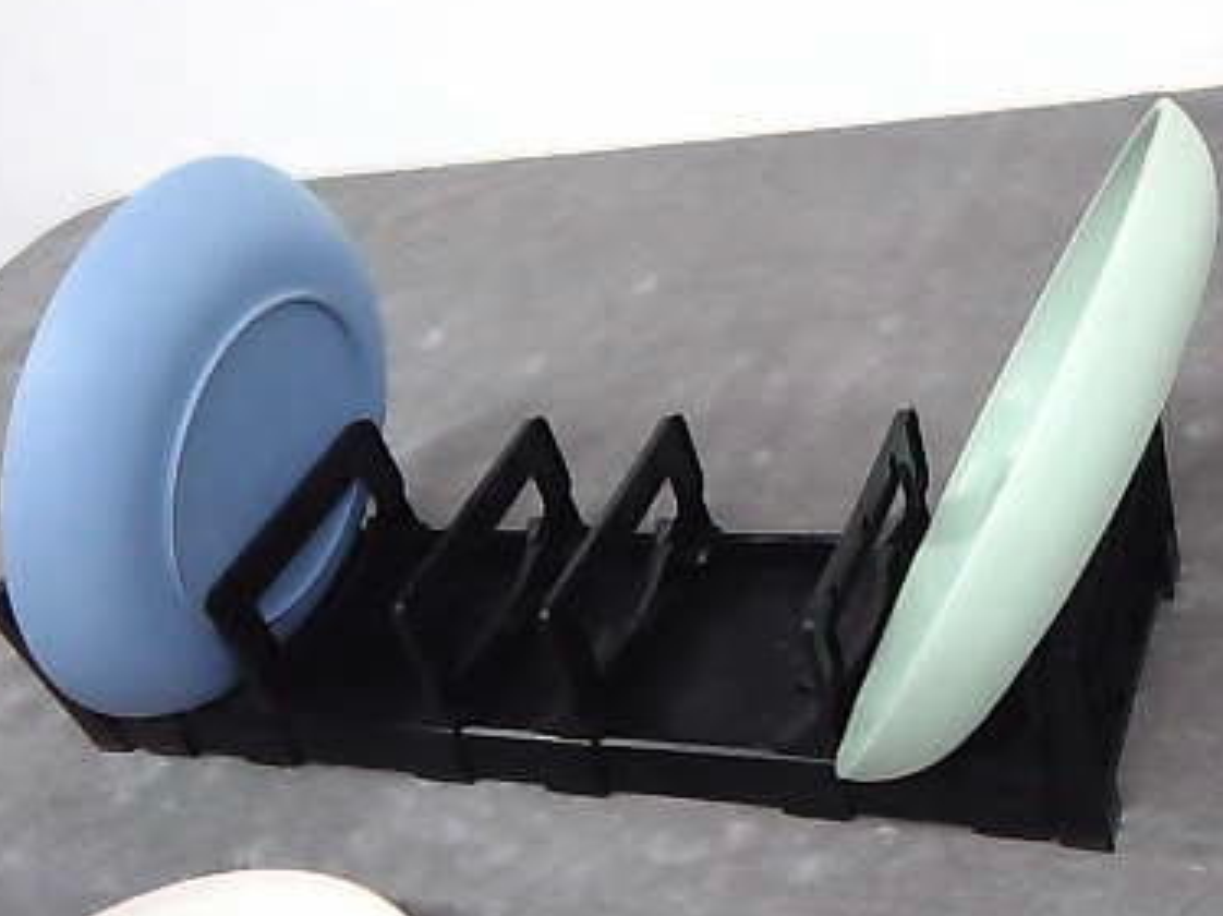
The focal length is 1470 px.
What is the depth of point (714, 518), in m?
0.581
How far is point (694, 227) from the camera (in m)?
0.766
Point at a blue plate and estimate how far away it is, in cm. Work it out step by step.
Pixel: (207, 348)
Endpoints: (43, 670), (306, 195)
Size in pixels = √((306 - 43)² + (670 - 195)²) = 543 px
Real size ≈ 18.2 cm
Depth = focal length × real size / size in pixels = 1470 × 18.2 / 543 = 49.3 cm
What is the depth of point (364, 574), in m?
0.574
